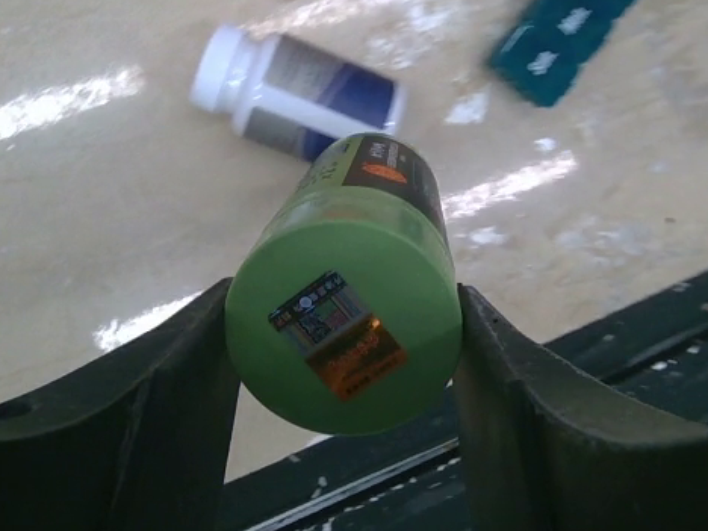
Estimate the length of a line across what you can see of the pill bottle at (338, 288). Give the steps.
Physical span ≈ 4.7 cm
Opposite edges: (226, 308), (453, 268)
Apparent span = √((453 - 226)² + (308 - 268)²) = 230 px
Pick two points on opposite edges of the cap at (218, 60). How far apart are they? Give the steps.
Physical span ≈ 3.7 cm
Opposite edges: (205, 109), (228, 25)
Apparent span = √((228 - 205)² + (109 - 25)²) = 87 px
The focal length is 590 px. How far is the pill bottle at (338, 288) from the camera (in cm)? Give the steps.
Distance = focal length · physical span / apparent span = 590 · 4.7 / 230 = 12.1 cm
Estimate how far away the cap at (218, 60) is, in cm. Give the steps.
Distance = focal length · physical span / apparent span = 590 · 3.7 / 87 = 25.1 cm
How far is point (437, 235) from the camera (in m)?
0.14
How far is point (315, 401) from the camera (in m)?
0.12
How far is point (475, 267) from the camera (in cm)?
32.3
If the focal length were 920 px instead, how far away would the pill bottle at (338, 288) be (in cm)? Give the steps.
Distance = focal length · physical span / apparent span = 920 · 4.7 / 230 = 18.8 cm
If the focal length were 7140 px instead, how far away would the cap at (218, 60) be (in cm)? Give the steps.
Distance = focal length · physical span / apparent span = 7140 · 3.7 / 87 = 303.7 cm
